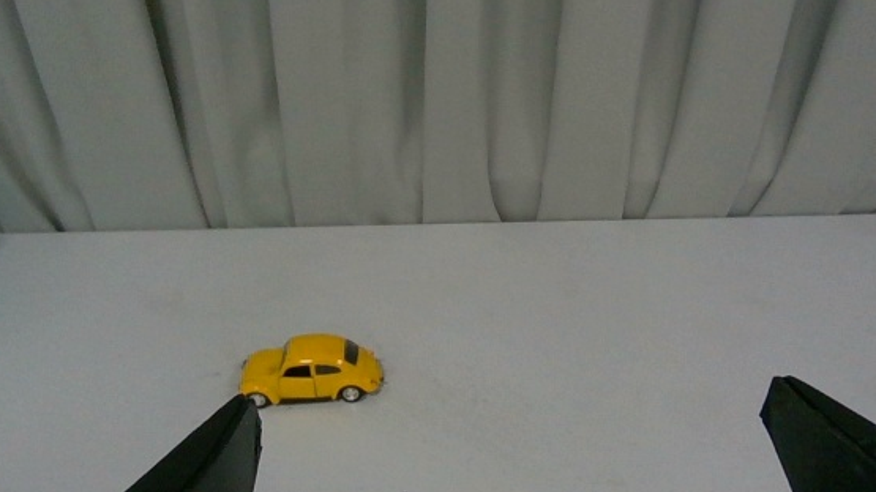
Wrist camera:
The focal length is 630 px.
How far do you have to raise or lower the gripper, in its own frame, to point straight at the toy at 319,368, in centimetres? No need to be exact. 22 cm down
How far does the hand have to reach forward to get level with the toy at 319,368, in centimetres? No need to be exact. 26 cm
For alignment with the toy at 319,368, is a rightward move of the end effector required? no
